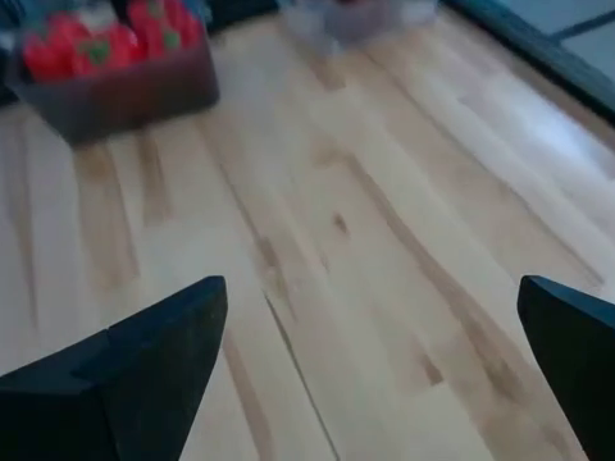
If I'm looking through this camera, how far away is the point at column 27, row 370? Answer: About 66 mm.
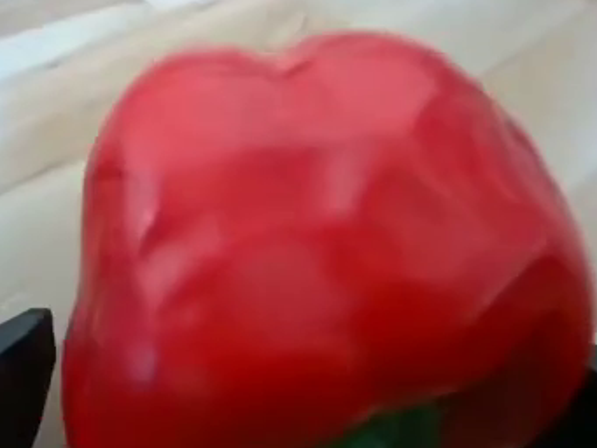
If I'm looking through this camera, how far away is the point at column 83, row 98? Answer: About 165 mm.
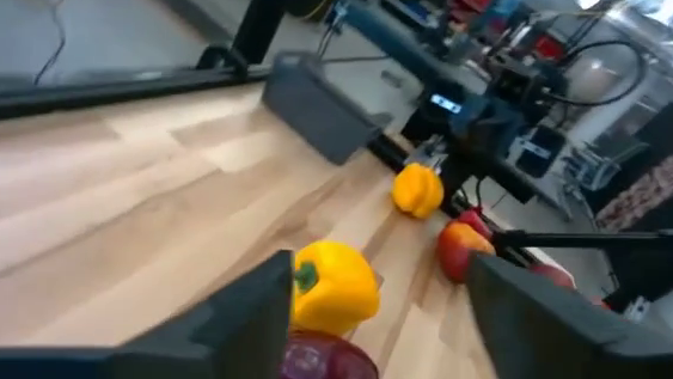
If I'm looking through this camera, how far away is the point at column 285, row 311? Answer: About 94 mm.
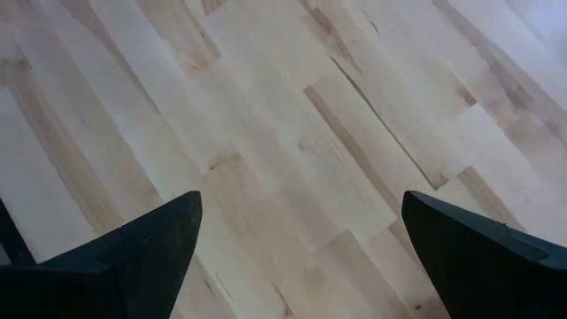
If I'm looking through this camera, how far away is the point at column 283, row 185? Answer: About 283 mm.
